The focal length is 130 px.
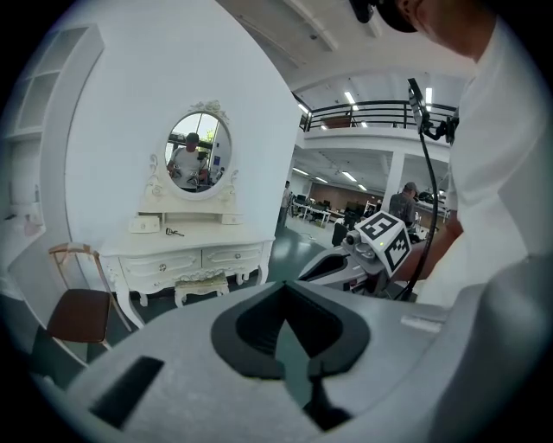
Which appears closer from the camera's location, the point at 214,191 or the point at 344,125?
the point at 214,191

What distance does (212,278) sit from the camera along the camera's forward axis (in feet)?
2.712

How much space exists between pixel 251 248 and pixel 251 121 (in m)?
1.089

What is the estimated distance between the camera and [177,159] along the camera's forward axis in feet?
2.420

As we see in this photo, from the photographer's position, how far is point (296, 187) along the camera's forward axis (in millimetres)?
5741

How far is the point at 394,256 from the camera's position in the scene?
0.157 metres

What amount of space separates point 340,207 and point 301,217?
76.94 inches

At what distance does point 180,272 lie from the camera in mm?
563

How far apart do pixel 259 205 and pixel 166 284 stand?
108.4 cm

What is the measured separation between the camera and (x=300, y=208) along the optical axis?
6151mm

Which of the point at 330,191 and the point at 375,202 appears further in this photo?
the point at 330,191

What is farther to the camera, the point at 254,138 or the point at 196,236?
the point at 254,138

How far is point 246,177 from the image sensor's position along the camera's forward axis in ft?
3.824

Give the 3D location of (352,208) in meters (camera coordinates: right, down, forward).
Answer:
(3.405, -0.654, 5.619)

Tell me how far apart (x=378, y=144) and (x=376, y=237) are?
3.367m

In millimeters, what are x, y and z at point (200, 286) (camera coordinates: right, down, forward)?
(-539, 441, 753)

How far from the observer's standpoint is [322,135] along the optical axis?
3.214 metres

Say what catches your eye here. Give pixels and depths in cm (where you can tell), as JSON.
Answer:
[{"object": "vanity", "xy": [186, 247], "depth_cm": 56.7}, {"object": "cushioned stool", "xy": [200, 279]}]
